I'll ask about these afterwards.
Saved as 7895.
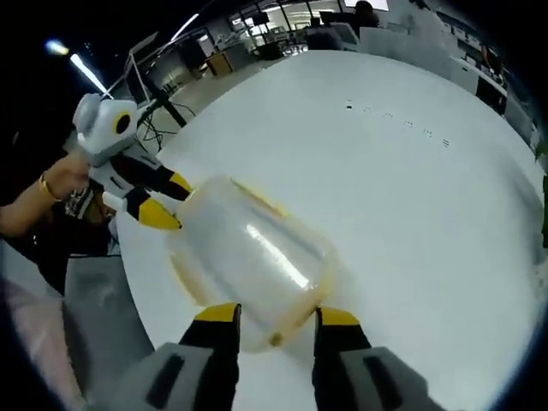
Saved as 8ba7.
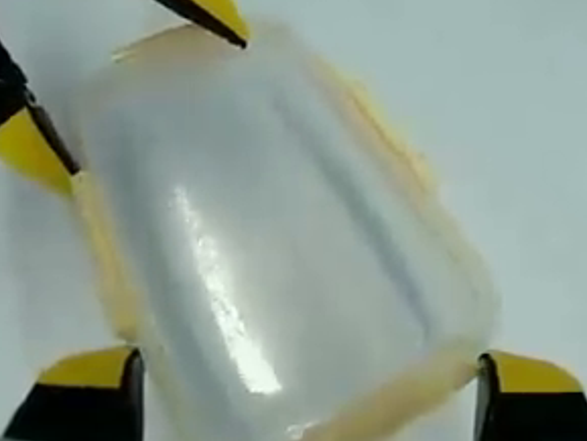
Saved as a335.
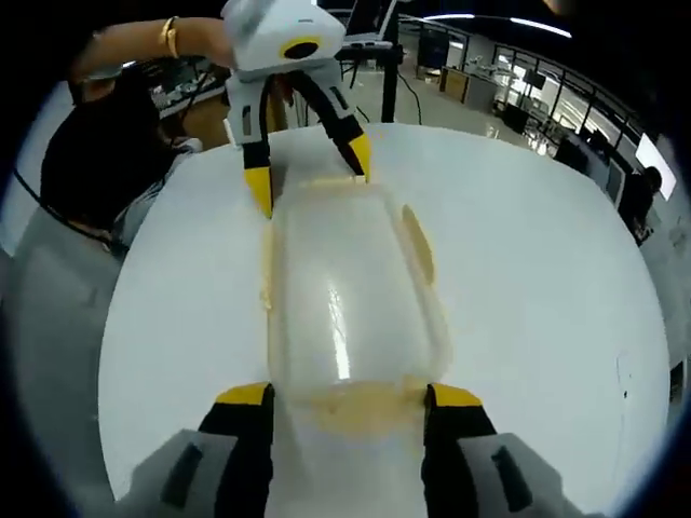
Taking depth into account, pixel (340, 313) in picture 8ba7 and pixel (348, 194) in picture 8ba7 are 6.0cm apart.
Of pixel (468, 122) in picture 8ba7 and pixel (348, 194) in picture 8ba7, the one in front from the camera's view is pixel (348, 194) in picture 8ba7.
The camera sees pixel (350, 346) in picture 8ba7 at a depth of 17.3cm.
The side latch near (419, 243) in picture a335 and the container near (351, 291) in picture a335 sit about 7.2cm from each other.
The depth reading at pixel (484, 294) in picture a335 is 15.5cm.
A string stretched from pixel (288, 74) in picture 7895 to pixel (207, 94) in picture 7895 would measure 321.6cm.
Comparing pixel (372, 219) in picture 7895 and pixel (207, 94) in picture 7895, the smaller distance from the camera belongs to pixel (372, 219) in picture 7895.
